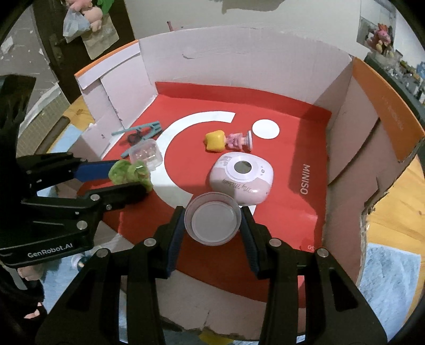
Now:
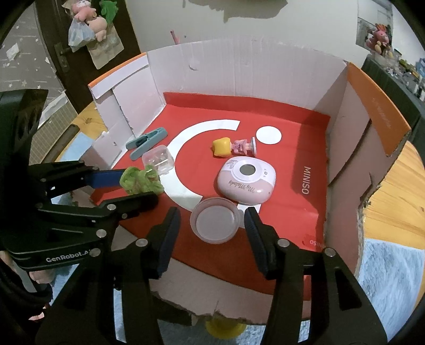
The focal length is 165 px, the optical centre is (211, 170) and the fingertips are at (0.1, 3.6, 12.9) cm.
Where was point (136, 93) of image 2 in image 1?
[126, 82]
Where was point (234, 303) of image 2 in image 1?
[227, 314]
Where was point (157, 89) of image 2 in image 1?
[149, 78]
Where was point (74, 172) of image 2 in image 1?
[62, 164]
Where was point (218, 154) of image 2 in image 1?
[211, 148]
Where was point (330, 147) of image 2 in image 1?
[331, 144]
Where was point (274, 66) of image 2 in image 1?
[273, 57]
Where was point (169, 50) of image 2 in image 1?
[162, 38]
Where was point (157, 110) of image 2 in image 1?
[148, 100]
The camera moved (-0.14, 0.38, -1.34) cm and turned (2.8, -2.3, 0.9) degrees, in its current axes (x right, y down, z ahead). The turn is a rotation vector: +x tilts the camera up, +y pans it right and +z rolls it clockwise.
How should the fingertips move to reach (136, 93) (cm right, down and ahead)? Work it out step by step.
Same point in image 1: (126, 82)
Lens distortion: too large to triangulate
Estimated depth ≈ 21.2 cm
Right of the camera ≈ -11.4 cm
Down from the camera ≈ -11.9 cm
Offset = (right, down, depth) − fingertips = (-11.4, -11.9, 21.2) − (0.1, 3.6, 12.9) = (-11.5, -15.5, 8.3) cm
Between the fingers? no
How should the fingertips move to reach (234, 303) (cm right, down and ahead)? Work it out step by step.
Same point in image 1: (227, 314)
Lens distortion: too large to triangulate
Estimated depth ≈ 9.0 cm
Right of the camera ≈ 1.7 cm
Down from the camera ≈ 9.7 cm
Offset = (right, down, depth) − fingertips = (1.7, 9.7, 9.0) − (0.1, 3.6, 12.9) = (1.6, 6.1, -3.9) cm
Between the fingers? no
